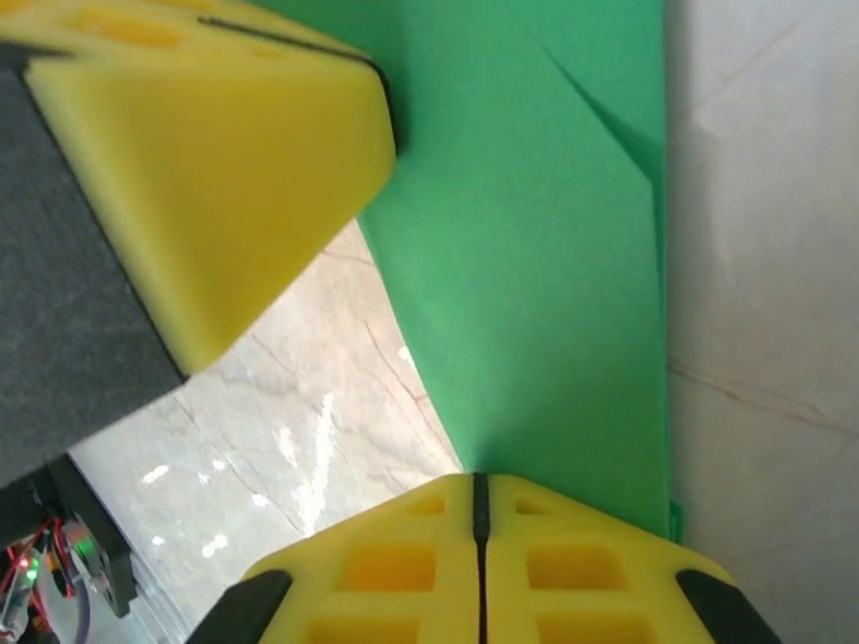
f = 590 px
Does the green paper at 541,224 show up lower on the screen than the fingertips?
no

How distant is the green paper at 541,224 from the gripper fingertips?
4.9 centimetres

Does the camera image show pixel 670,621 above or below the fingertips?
below

